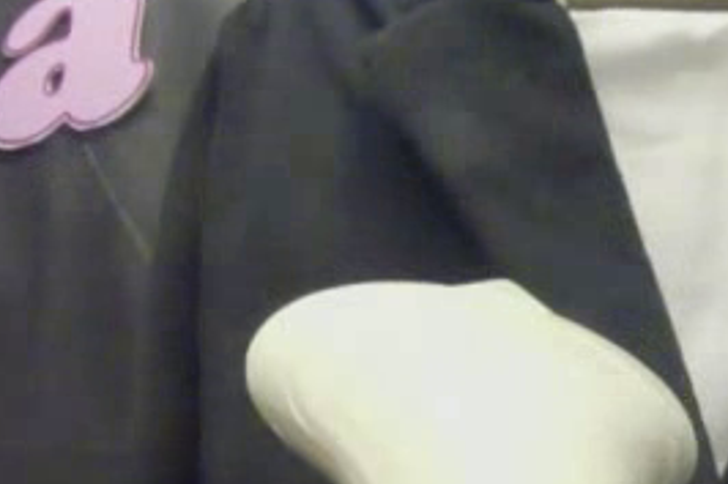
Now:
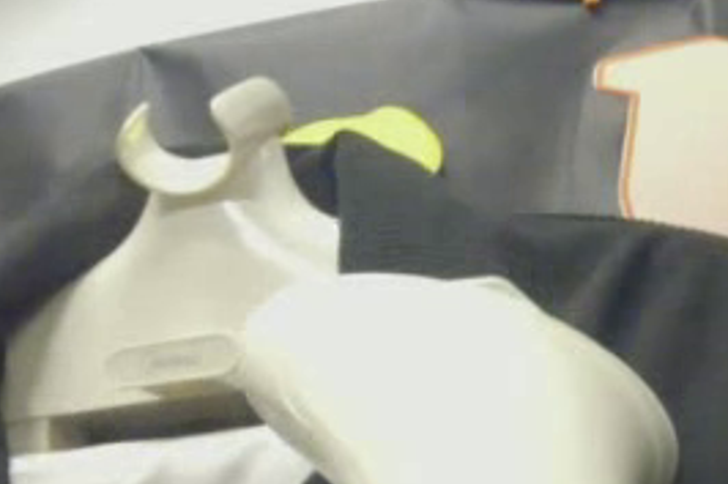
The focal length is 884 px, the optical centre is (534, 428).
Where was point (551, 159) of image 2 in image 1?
out of view
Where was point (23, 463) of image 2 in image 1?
[602, 21]
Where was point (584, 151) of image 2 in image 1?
out of view
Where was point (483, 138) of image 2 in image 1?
out of view
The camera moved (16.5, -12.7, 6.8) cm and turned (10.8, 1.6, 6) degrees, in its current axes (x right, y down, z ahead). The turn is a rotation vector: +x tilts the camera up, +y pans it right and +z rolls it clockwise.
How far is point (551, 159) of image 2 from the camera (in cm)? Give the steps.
Match in image 1: out of view, so can't triangulate
Depth by eye ≈ 75.9 cm
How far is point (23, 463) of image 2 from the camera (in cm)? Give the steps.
Match in image 1: (602, 21)
Lens distortion: too large to triangulate
Depth by eye ≈ 24.9 cm
